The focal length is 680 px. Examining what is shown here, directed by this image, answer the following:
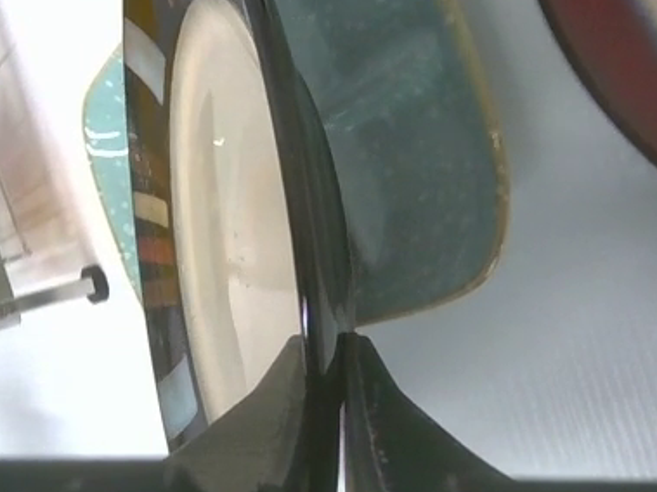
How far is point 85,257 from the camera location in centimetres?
42.5

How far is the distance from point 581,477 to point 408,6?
5.67 inches

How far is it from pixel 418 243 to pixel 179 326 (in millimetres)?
120

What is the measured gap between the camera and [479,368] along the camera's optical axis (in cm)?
21.7

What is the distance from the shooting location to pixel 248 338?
0.751 feet

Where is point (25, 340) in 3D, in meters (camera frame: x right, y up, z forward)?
(-0.253, -0.079, 0.559)

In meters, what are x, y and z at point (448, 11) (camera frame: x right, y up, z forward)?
(0.030, 0.059, 0.173)

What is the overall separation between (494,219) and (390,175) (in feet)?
0.146

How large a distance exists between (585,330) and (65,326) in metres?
0.396

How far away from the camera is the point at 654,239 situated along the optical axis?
0.549ft

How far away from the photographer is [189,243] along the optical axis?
10.37 inches

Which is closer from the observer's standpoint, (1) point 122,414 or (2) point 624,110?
(2) point 624,110

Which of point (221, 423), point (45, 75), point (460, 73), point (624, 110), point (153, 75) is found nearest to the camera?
point (221, 423)

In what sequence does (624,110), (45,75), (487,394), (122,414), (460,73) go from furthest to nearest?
(122,414), (45,75), (487,394), (460,73), (624,110)

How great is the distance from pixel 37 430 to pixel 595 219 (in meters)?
0.564

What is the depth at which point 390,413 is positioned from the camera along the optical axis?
95mm

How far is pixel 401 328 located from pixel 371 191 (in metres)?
0.052

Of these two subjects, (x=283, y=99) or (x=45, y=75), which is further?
(x=45, y=75)

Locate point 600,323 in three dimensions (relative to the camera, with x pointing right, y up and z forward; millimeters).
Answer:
(74, -21, 182)

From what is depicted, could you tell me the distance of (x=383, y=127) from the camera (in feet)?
0.682

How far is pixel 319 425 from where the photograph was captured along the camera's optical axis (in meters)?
0.115

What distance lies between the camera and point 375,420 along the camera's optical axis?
0.304 ft

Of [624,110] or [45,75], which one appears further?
[45,75]
